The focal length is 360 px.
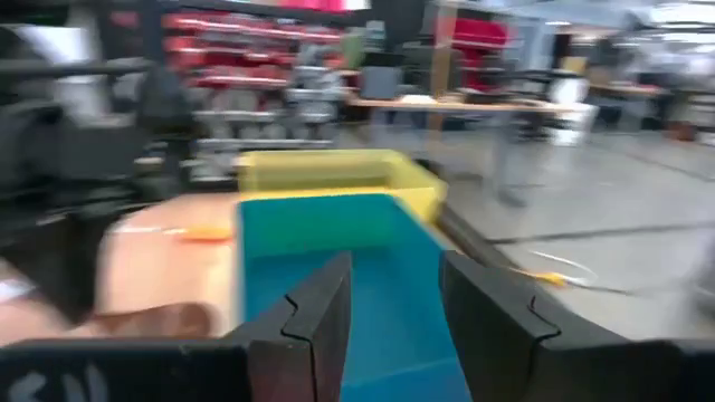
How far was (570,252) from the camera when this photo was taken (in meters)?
2.363

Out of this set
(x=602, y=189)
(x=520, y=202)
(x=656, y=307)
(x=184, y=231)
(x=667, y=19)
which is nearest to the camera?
(x=184, y=231)

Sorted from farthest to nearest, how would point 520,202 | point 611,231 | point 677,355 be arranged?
point 520,202 > point 611,231 > point 677,355

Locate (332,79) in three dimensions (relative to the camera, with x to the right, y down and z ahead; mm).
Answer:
(-159, -727, 2137)

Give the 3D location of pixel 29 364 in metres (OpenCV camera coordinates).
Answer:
(-0.033, 0.016, 0.036)

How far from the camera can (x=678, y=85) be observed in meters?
4.645

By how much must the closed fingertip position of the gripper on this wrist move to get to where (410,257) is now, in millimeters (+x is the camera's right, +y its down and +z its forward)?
(45, 40, 286)

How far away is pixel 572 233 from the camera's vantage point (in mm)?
2640

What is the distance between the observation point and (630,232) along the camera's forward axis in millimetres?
2751

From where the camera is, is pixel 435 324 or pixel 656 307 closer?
pixel 435 324

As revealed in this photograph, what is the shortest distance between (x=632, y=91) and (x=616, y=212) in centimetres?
248.0

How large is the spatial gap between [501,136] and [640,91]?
121.52 inches

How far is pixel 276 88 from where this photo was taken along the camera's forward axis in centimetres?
207.8

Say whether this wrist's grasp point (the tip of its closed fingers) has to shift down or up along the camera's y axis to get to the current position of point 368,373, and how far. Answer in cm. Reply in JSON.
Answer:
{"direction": "down", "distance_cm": 11.6}

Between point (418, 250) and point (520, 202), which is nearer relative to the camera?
point (418, 250)

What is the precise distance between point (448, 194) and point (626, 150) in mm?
3942

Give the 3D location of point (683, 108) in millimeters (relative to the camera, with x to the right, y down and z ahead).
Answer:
(4284, -1257, 4788)

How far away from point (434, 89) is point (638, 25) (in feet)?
11.850

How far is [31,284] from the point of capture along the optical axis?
0.785 ft

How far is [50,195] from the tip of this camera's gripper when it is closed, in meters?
0.250

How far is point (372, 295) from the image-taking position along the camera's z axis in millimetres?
379

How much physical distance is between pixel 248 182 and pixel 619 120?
5697 mm

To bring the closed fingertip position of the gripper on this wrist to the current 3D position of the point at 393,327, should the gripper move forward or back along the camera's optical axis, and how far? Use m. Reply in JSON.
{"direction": "forward", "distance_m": 0.228}

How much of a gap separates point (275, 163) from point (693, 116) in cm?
627.4

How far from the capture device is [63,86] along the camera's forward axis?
0.262m

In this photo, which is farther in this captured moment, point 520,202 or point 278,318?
point 520,202

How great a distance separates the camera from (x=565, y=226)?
9.046 ft
